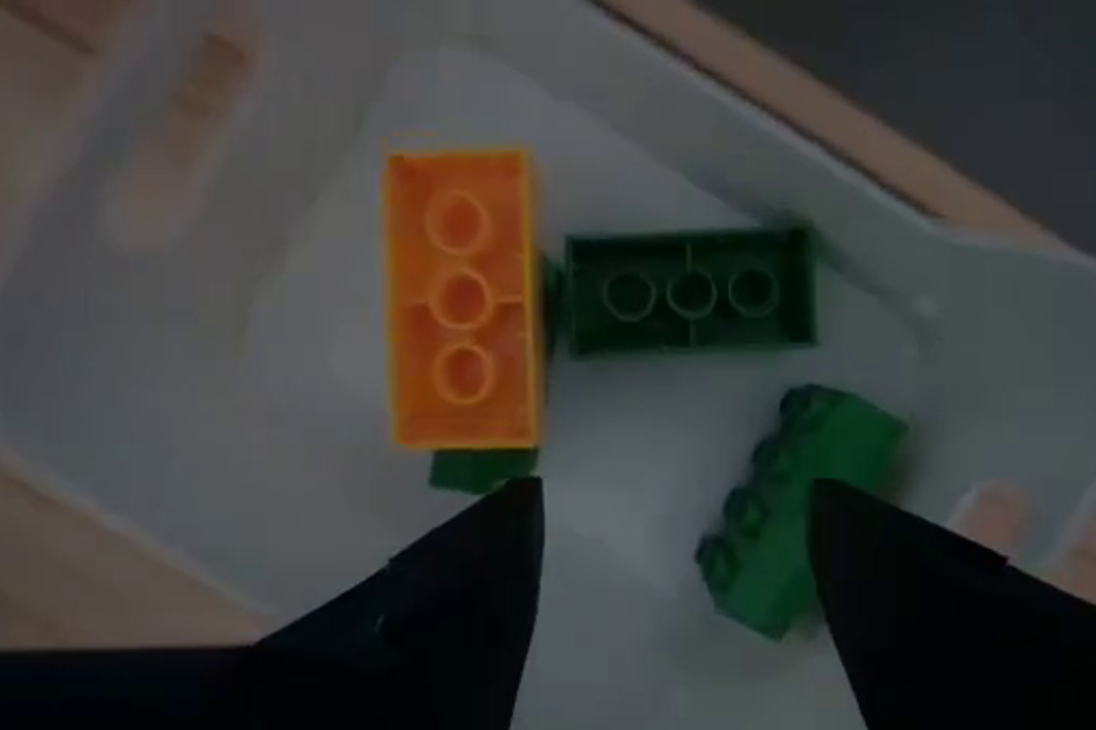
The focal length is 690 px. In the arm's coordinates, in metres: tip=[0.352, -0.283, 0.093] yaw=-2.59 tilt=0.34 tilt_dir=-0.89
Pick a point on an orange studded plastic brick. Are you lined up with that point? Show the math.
Orange studded plastic brick: at (464, 265)
Going straight down, the gripper lands at: (668, 441)
Gap right in the image ≈ -0.045 m
Gap up in the image ≈ 0.043 m
Image right, in the arm's axes = (cos(yaw), sin(yaw)) = (cos(-2.59), sin(-2.59)) = (-0.852, -0.524)
Image up, in the arm's axes = (-sin(yaw), cos(yaw)) = (0.524, -0.852)
Move = gap right × image right + gap up × image up = -0.045 × (-0.852, -0.524) + 0.043 × (0.524, -0.852) = (0.061, -0.013) m
Goal = tip + move = (0.352, -0.283) + (0.061, -0.013) = (0.413, -0.296) m
Length of the move = √(0.061² + (-0.013)²) = 0.062 m
Lined up (within 0.02 m)? 0.062 ≥ 0.02, so no
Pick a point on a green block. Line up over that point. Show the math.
Green block: at (678, 291)
Going straight down, the gripper lands at: (668, 441)
Gap right in the image ≈ 0.002 m
Gap up in the image ≈ 0.042 m
Image right, in the arm's axes = (cos(yaw), sin(yaw)) = (cos(-2.59), sin(-2.59)) = (-0.852, -0.524)
Image up, in the arm's axes = (-sin(yaw), cos(yaw)) = (0.524, -0.852)
Move = gap right × image right + gap up × image up = 0.002 × (-0.852, -0.524) + 0.042 × (0.524, -0.852) = (0.020, -0.037) m
Goal = tip + move = (0.352, -0.283) + (0.020, -0.037) = (0.372, -0.320) m
Length of the move = √(0.020² + (-0.037)²) = 0.042 m
Lined up before the move (within 0.02 m)? 0.042 ≥ 0.02, so no
